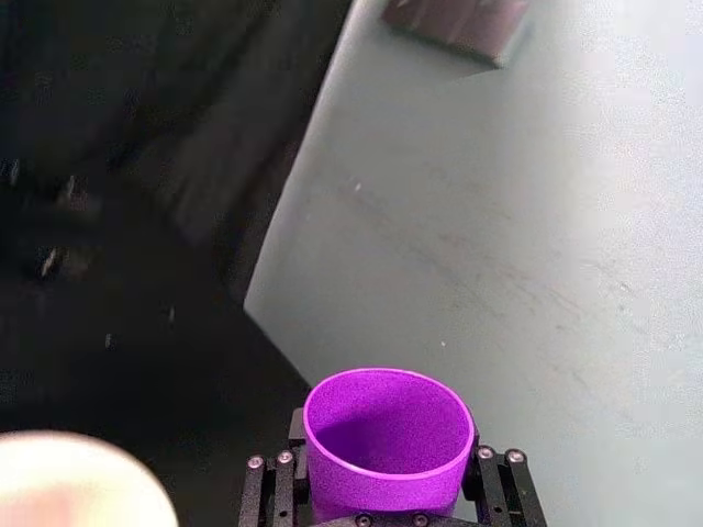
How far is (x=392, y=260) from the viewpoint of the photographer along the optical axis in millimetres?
808

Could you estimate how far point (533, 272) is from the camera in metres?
0.655

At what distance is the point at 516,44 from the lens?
0.690m

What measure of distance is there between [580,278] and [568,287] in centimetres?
2.0

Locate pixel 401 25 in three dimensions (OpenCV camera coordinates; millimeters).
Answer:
(93, -439, 790)

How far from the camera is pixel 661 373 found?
1.808 ft

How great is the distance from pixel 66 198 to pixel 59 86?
0.430 meters

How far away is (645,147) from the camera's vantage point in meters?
0.576

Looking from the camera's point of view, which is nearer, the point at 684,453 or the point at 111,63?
the point at 684,453

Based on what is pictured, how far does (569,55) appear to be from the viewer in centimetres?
64.2

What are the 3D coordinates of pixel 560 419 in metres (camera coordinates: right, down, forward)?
(0.303, 0.225, 0.621)

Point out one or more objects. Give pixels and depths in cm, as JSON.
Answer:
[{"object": "bowl", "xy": [66, 483], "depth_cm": 23.9}, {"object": "cup", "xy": [385, 440], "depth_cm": 16.0}]

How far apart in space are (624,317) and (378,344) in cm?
40.6

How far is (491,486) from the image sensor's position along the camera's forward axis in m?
0.127

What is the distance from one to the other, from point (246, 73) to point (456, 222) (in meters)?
0.500

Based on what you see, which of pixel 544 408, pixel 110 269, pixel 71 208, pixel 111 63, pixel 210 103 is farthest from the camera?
pixel 210 103

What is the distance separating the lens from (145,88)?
2.504 feet
